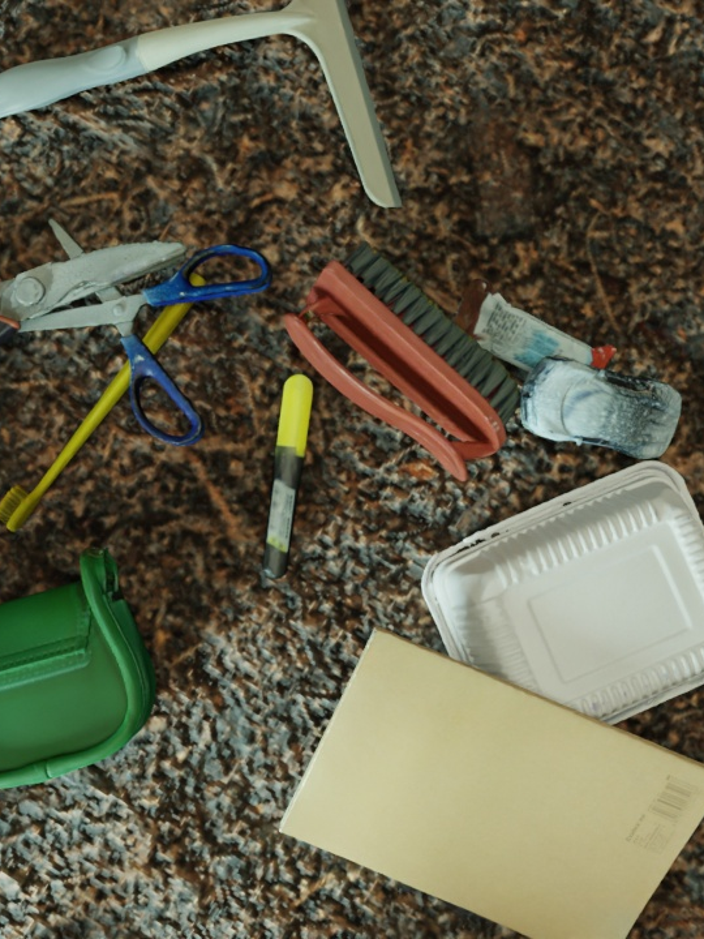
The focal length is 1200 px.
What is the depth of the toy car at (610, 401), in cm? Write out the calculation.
Opposite edges: (520, 391), (676, 428)
Physical size across the view ~ 9.4 cm
Size in pixels = sqrt((676 - 520)**2 + (428 - 391)**2) = 160 px
Depth = focal length * physical size / size in pixels = 1200 * 9.4 / 160 = 70.5 cm
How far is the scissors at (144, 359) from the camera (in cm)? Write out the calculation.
Opposite edges: (52, 223), (195, 442)
Physical size across the view ~ 15.5 cm
Size in pixels = sqrt((195 - 52)**2 + (442 - 223)**2) = 262 px
Depth = focal length * physical size / size in pixels = 1200 * 15.5 / 262 = 71.0 cm
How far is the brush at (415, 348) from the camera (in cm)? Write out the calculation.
Opposite edges: (315, 280), (501, 447)
Physical size across the view ~ 14.6 cm
Size in pixels = sqrt((501 - 315)**2 + (447 - 280)**2) = 250 px
Depth = focal length * physical size / size in pixels = 1200 * 14.6 / 250 = 70.1 cm
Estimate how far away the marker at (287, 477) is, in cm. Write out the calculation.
Opposite edges: (300, 374), (273, 578)
Physical size across the view ~ 12.4 cm
Size in pixels = sqrt((300 - 273)**2 + (578 - 374)**2) = 206 px
Depth = focal length * physical size / size in pixels = 1200 * 12.4 / 206 = 72.2 cm
